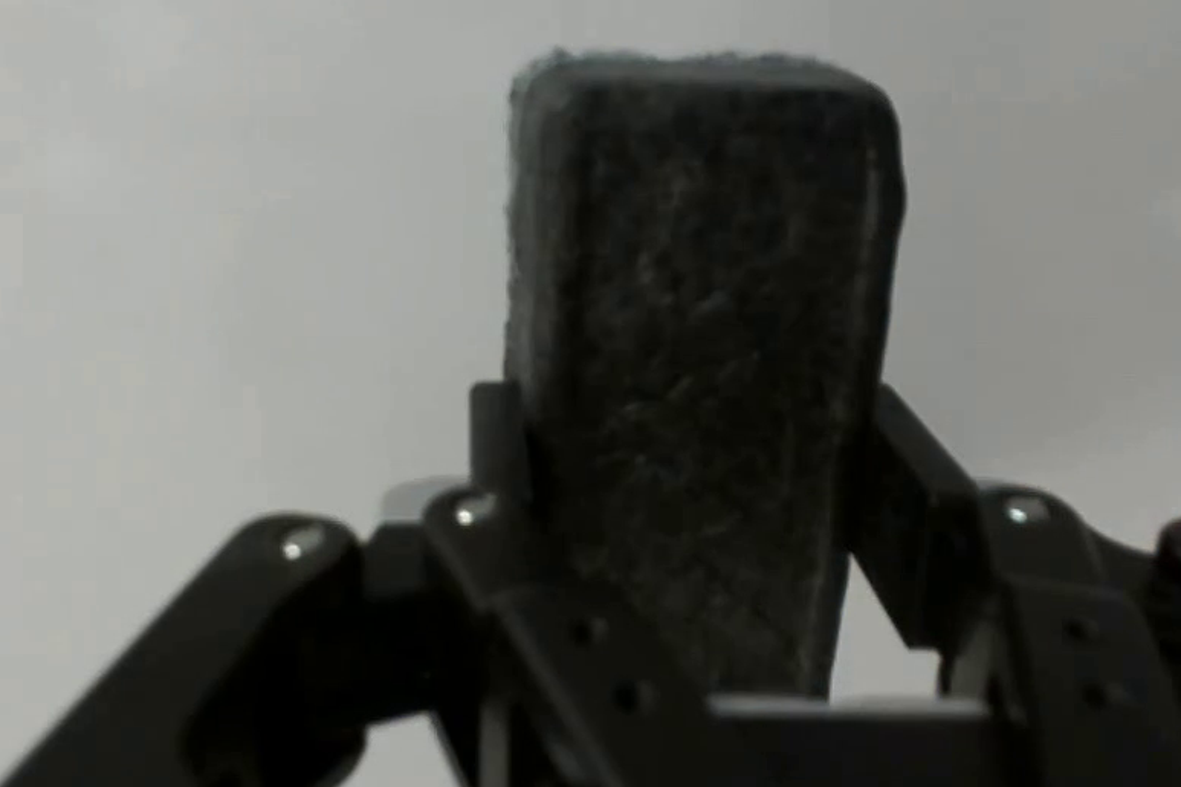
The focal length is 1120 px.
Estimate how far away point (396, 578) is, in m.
0.12
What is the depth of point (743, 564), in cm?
15.8
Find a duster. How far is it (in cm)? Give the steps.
Position in the image: (706, 233)
Edges: (505, 368), (878, 378)
Size in the image = sqrt((878 - 505)**2 + (378 - 368)**2) = 373 px
Real size ~ 5.2 cm
Distance from the camera = focal length * real size / size in the image = 1120 * 5.2 / 373 = 15.6 cm
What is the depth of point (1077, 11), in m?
0.32
